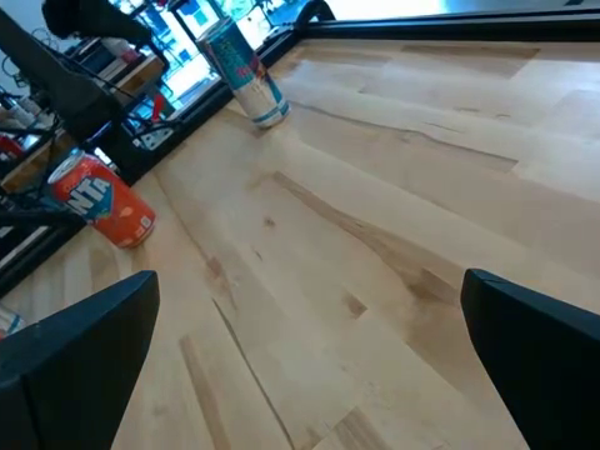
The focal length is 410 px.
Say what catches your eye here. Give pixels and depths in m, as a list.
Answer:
- slim can (244, 69): 0.497 m
- red soda can (101, 199): 0.464 m

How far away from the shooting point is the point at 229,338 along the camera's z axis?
318 millimetres

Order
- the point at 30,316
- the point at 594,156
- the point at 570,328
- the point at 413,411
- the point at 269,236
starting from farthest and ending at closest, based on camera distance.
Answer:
the point at 30,316 > the point at 269,236 > the point at 594,156 > the point at 413,411 > the point at 570,328

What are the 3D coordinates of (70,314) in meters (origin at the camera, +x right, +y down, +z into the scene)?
(-0.045, 0.018, 0.077)

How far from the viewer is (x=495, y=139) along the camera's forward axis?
31.7cm

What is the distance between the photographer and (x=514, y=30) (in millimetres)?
388

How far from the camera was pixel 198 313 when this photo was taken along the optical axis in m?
0.359

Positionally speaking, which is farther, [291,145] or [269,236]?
[291,145]

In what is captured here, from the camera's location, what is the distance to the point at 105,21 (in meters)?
0.442

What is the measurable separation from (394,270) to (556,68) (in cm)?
21.7

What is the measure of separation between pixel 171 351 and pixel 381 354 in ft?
0.616

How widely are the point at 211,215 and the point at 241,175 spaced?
0.064 m

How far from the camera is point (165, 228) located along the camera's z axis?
50.7cm

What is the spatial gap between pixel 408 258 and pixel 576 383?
0.696ft

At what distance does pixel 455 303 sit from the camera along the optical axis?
244 mm

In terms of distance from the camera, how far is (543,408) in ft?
0.268

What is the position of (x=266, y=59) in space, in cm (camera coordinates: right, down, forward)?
(-6.1, -30.1, 73.8)

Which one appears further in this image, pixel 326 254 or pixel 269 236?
pixel 269 236
